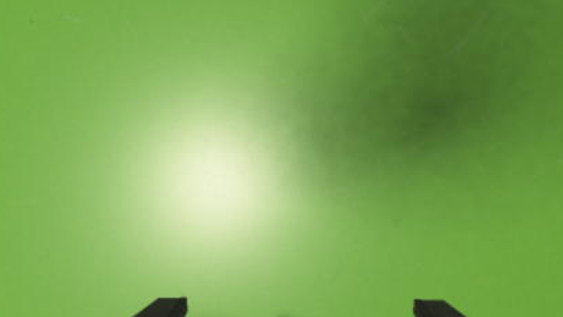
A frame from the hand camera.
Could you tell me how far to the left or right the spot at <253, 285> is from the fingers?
2.8 centimeters left.

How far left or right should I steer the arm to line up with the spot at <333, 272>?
2.0 centimeters right.

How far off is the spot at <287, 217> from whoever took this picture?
25.1 centimeters.

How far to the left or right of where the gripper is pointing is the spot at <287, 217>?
0.8 centimeters left.

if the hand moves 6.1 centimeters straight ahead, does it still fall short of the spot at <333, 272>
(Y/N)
Y.

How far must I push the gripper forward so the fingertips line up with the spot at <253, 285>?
11.8 centimeters.

